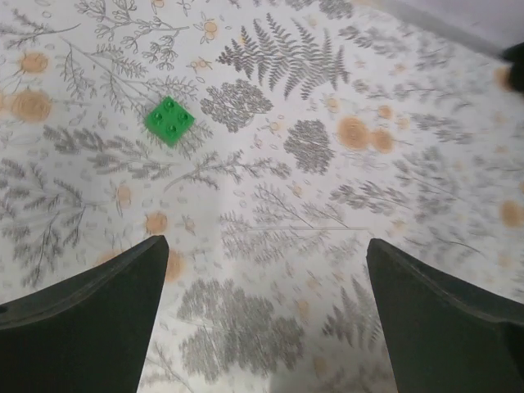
### Suppose a robot must pull the tiny green cube located at [169, 120], not push it, so it lines up with the image centre. Which side of the tiny green cube located at [169, 120] should the gripper hold, right or left?
Right.

### For the shortest reach from an image edge to the tiny green cube located at [169, 120], should the arm enter from the right or left edge?
Left.

